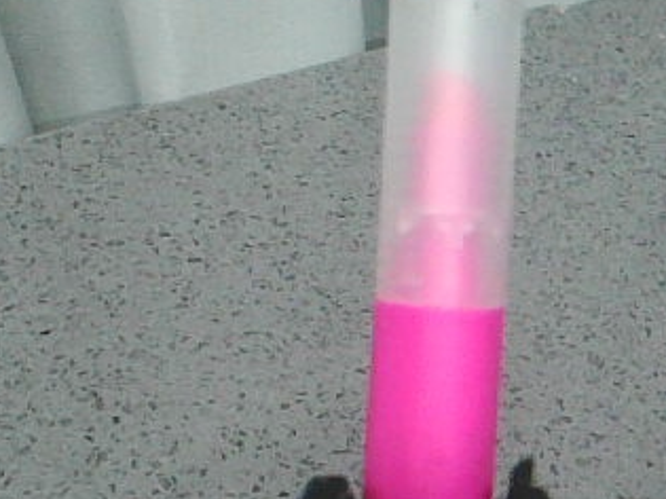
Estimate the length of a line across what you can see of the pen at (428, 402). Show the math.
Real size ~ 1.3 cm
Edge pixels: (370, 399), (497, 407)
Apparent size = sqrt((497 - 370)**2 + (407 - 399)**2) = 127 px
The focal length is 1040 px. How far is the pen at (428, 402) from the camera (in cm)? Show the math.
Depth = focal length * real size / apparent size = 1040 * 1.3 / 127 = 10.6 cm
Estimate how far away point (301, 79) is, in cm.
40.7
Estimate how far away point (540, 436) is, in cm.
29.8
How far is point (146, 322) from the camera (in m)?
0.315
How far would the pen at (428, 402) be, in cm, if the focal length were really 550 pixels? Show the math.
Depth = focal length * real size / apparent size = 550 * 1.3 / 127 = 5.6 cm
